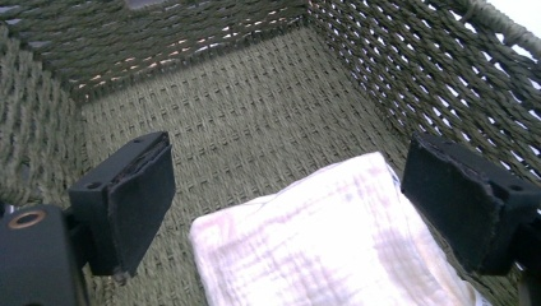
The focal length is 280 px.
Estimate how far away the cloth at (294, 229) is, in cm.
17.6
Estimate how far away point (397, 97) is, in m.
0.210
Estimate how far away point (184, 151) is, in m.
0.233
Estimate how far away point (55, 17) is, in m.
0.204
